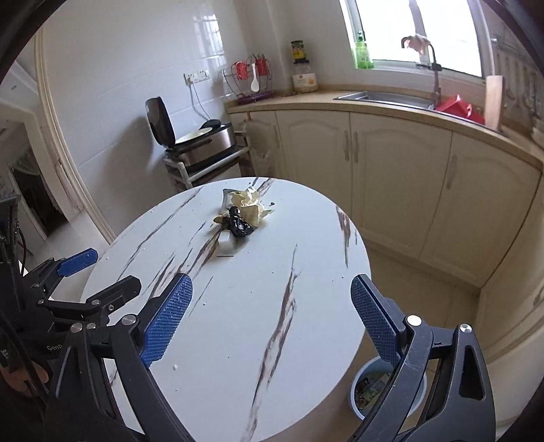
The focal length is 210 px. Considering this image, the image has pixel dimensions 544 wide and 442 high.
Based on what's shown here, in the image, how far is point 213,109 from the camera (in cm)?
117.6

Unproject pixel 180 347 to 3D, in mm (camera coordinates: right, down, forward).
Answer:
(-107, 156, 200)

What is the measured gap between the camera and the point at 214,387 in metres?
0.16

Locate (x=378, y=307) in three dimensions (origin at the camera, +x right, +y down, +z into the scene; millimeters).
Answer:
(49, 40, 79)

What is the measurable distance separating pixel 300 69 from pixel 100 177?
54.62 inches

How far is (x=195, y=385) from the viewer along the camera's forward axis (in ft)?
0.53

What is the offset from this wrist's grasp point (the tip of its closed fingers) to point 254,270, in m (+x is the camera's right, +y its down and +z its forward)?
(-0.022, 0.035, 0.153)

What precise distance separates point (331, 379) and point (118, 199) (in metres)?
1.22

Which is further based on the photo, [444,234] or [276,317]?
[444,234]

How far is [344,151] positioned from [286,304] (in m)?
0.82

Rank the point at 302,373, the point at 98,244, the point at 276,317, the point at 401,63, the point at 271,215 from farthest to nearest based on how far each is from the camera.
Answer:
the point at 98,244 → the point at 401,63 → the point at 271,215 → the point at 276,317 → the point at 302,373

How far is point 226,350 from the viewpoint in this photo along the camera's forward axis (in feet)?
0.64

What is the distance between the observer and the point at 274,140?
1.13 metres

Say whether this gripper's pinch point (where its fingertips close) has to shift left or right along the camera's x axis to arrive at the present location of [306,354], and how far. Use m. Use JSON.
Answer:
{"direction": "right", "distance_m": 0.036}

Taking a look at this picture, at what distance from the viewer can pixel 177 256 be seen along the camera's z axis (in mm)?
335

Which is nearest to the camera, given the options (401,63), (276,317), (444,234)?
(276,317)

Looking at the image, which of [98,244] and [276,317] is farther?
[98,244]

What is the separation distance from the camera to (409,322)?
6.4 centimetres

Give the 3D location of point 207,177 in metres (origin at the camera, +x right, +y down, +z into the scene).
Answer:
(-0.317, -0.208, 1.029)

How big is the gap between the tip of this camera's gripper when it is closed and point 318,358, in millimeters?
120

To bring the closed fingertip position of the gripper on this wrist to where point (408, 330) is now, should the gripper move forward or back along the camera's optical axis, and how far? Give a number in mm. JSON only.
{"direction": "back", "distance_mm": 67}

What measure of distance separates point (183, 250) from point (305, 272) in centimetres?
21.5

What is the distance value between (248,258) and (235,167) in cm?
91.6

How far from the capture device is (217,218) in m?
0.37

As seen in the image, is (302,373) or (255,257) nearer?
(302,373)

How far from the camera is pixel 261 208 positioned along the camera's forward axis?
1.197ft

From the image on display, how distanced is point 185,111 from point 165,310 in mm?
1265
